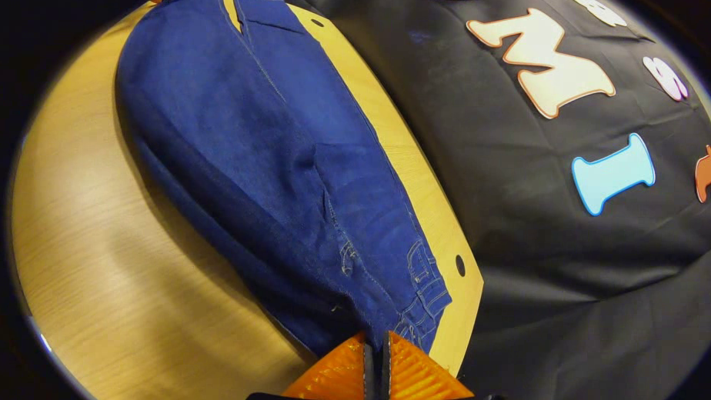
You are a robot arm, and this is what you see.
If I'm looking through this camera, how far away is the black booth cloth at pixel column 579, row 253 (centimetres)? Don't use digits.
Forty-three centimetres

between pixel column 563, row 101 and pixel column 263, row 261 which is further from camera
Pixel column 563, row 101

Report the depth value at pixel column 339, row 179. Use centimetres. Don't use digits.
Twenty-nine centimetres

